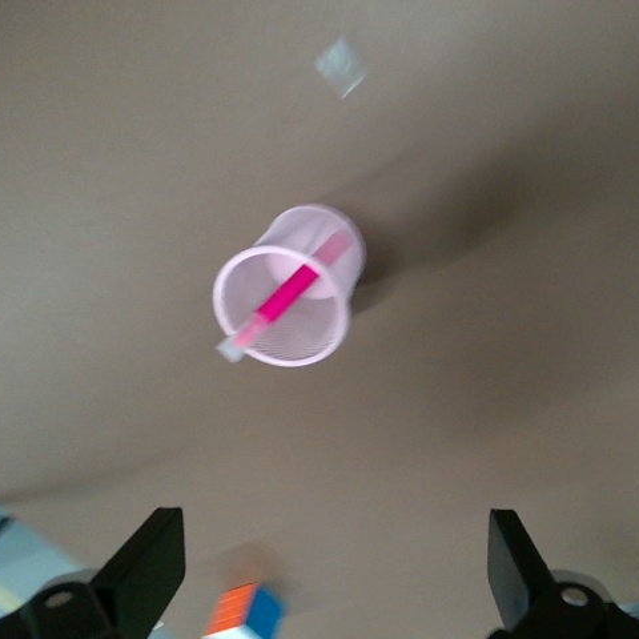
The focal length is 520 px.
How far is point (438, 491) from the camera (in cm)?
54.5
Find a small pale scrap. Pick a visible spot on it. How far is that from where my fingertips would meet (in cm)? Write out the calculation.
Where the fingertips would meet: at (339, 520), depth: about 16.4 cm
Small pale scrap: at (338, 65), depth: about 34.1 cm
Forward = object depth - fingertip depth = 34.1 - 16.4 = 17.7 cm
Right of the fingertips: about -1.1 cm
Down from the fingertips: about -23.4 cm
Distance = sqrt(forward^2 + right^2 + down^2) = sqrt(17.7^2 + (-1.1)^2 + (-23.4)^2) = 29.4 cm
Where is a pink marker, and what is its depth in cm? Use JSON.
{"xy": [236, 346], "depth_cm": 35.0}
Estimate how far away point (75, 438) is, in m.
0.58
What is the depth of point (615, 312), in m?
0.41
